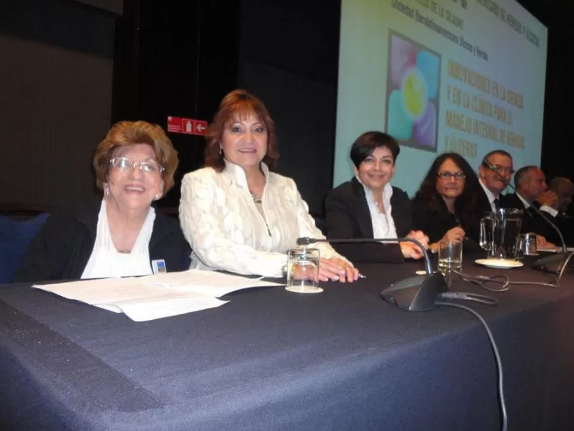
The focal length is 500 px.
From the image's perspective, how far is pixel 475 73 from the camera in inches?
174

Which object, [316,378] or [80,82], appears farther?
[80,82]

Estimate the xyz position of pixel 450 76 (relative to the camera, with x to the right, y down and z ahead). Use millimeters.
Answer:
(1322, -1126, 4052)

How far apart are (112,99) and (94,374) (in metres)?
2.49

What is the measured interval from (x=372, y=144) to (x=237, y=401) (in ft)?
6.19

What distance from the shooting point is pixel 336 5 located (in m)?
3.23

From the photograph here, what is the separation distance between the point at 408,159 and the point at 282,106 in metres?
1.11

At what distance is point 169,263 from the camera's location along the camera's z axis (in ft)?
5.15

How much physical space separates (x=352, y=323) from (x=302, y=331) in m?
0.10

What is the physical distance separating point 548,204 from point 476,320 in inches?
146

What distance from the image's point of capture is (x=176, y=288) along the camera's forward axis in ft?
3.28

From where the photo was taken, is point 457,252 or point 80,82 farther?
point 80,82

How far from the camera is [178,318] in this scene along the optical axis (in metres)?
0.80

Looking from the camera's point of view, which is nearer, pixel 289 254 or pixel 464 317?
pixel 464 317

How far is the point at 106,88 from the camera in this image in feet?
9.08

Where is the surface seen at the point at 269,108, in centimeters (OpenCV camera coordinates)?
(-10, -65, 306)

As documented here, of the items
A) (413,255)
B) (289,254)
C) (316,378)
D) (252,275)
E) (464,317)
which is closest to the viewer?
(316,378)

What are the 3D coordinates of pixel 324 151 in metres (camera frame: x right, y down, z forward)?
(0.24, -0.42, 3.28)

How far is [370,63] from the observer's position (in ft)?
11.0

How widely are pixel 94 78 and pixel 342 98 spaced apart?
150 cm

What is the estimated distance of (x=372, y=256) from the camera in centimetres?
179

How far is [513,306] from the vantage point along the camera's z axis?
104cm

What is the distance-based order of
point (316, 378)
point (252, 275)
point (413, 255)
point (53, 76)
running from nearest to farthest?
1. point (316, 378)
2. point (252, 275)
3. point (413, 255)
4. point (53, 76)
